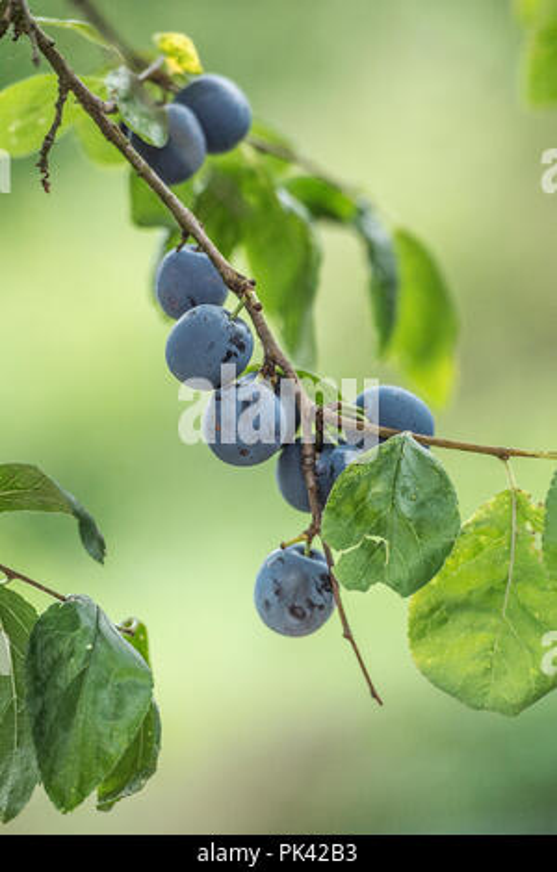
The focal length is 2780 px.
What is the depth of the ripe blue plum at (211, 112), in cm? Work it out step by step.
Edge pixels: (194, 78), (237, 146)
Physical size: about 2.3 cm
Size in the image = sqrt((237 - 194)^2 + (146 - 78)^2) = 80 px
Distance from the camera = focal length * physical size / size in the image = 2780 * 2.3 / 80 = 79.9 cm
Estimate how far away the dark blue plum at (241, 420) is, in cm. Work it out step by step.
Edge pixels: (244, 376), (244, 467)
Physical size: about 2.2 cm
Size in the image = 467 - 376 = 91 px
Distance from the camera = focal length * physical size / size in the image = 2780 * 2.2 / 91 = 67.2 cm
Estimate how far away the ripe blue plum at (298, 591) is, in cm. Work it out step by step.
Edge pixels: (294, 544), (293, 638)
Physical size: about 2.4 cm
Size in the image = sqrt((294 - 293)^2 + (638 - 544)^2) = 94 px
Distance from the camera = focal length * physical size / size in the image = 2780 * 2.4 / 94 = 71.0 cm
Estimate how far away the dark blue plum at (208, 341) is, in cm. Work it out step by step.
Edge pixels: (165, 346), (253, 346)
Physical size: about 2.2 cm
Size in the image = 253 - 165 = 88 px
Distance from the camera = focal length * physical size / size in the image = 2780 * 2.2 / 88 = 69.5 cm
